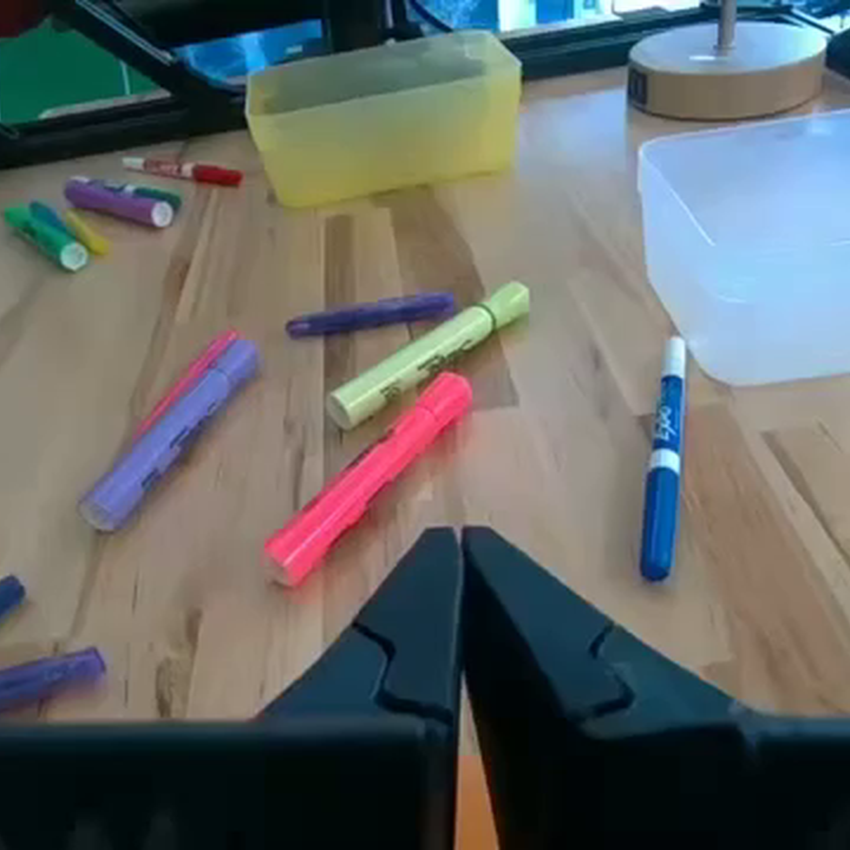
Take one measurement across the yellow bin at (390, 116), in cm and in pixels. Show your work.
Physical size ~ 18.0 cm
Edge pixels: (256, 142), (518, 92)
Size in pixels = sqrt((518 - 256)**2 + (142 - 92)**2) = 267 px
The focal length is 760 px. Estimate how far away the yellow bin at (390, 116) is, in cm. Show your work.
Depth = focal length * physical size / size in pixels = 760 * 18.0 / 267 = 51.2 cm
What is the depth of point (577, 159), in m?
0.53
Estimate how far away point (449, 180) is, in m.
0.54
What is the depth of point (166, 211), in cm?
54.1
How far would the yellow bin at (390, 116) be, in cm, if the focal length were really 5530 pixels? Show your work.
Depth = focal length * physical size / size in pixels = 5530 * 18.0 / 267 = 372.8 cm
